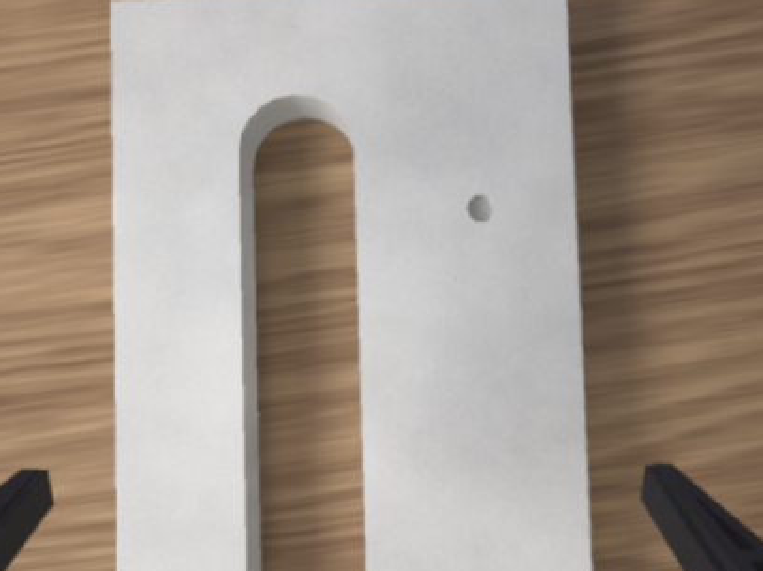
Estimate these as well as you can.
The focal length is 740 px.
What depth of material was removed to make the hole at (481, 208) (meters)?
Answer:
0.004
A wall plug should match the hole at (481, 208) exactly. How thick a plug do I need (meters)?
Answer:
0.007
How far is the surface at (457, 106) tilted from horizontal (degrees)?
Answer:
0
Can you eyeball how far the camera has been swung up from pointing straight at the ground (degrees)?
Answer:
5
